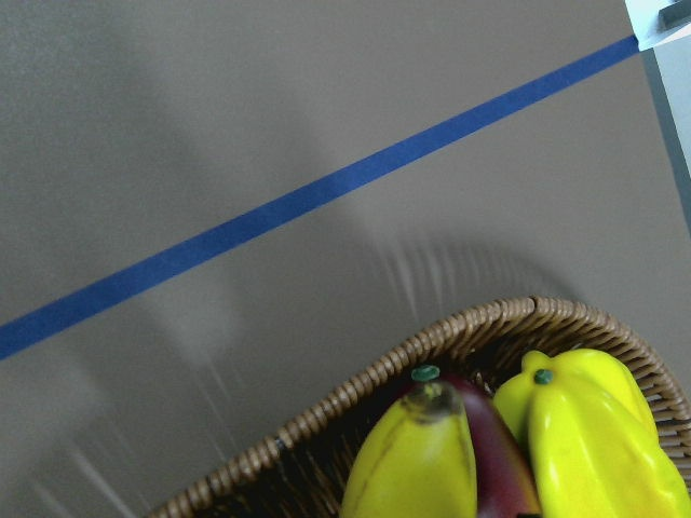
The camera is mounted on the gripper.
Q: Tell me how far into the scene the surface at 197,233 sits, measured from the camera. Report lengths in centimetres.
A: 18.3 cm
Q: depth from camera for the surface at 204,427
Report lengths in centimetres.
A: 18.7 cm
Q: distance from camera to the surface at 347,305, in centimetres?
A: 20.7 cm
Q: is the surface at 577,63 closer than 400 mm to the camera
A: Yes
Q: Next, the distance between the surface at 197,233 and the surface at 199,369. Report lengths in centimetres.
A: 5.1 cm
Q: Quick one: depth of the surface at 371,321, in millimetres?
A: 212 mm
